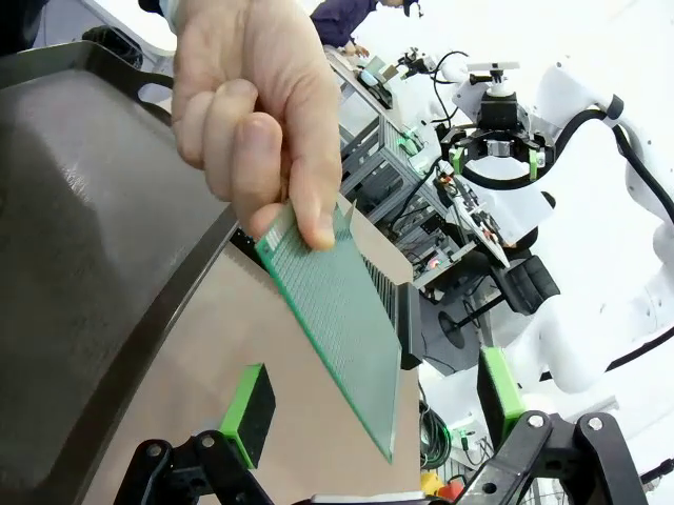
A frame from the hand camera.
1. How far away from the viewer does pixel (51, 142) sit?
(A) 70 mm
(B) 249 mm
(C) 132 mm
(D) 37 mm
B
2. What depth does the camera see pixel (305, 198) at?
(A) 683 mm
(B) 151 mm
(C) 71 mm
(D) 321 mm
B
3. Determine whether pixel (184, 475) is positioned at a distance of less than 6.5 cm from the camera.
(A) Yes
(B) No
B
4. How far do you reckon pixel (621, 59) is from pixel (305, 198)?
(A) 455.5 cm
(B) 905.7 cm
A
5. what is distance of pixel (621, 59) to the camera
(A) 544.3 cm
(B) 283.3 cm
B
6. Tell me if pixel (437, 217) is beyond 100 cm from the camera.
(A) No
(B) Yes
B
